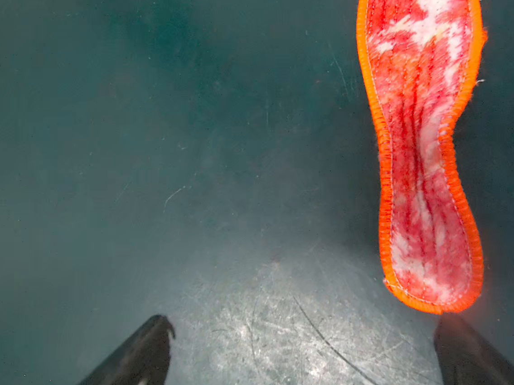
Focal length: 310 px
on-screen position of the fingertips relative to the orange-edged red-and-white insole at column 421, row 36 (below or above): below
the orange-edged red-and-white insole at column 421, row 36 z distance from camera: 0.196 metres
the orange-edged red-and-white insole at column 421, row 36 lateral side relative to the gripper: right
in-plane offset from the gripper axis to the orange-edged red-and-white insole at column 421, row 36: right: 0.076 metres, up: 0.068 metres
